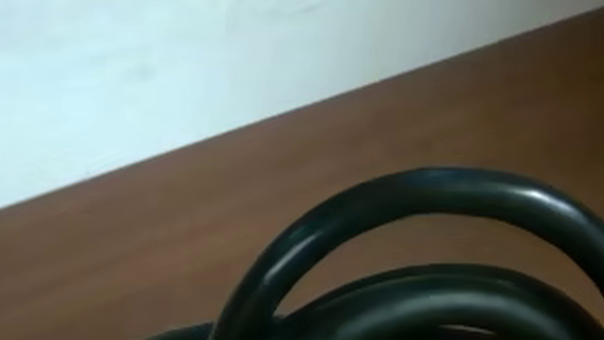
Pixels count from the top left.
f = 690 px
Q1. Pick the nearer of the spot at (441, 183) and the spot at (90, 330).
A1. The spot at (441, 183).

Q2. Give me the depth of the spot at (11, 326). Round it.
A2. 52cm.

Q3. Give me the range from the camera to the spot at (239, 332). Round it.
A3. 9cm.

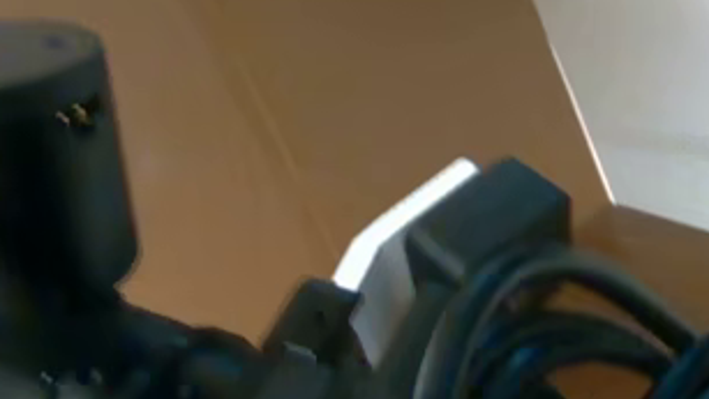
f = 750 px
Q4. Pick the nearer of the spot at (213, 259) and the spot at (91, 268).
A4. The spot at (91, 268).

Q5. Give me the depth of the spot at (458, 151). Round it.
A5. 104cm.

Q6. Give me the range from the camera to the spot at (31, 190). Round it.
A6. 17cm.

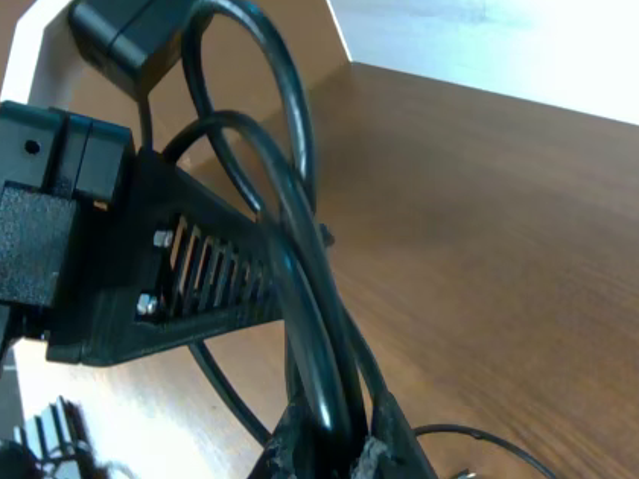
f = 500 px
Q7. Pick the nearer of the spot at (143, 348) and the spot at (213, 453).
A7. The spot at (143, 348).

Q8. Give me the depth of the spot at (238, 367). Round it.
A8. 57cm.

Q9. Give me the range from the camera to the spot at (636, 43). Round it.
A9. 53cm.

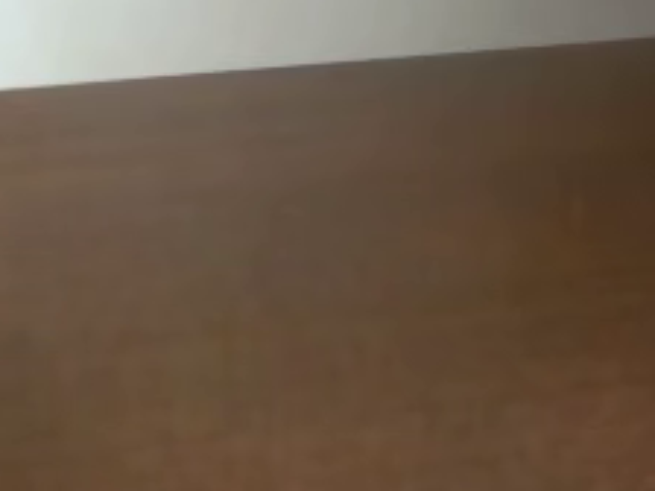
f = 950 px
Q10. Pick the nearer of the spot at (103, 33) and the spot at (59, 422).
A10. The spot at (59, 422).

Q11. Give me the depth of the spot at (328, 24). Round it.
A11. 63cm.

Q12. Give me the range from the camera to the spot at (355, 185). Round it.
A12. 51cm.

